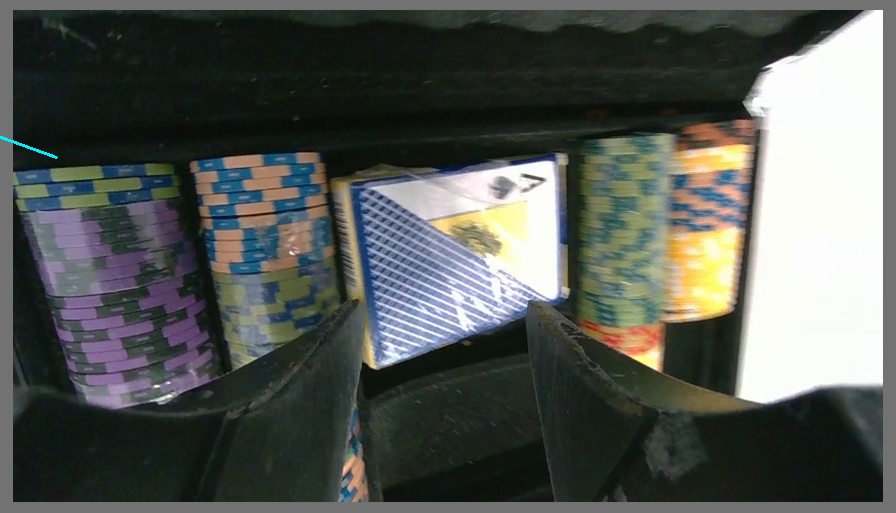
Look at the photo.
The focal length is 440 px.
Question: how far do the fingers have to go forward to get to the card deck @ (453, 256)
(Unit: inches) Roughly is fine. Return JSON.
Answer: {"estimate_in": 1}

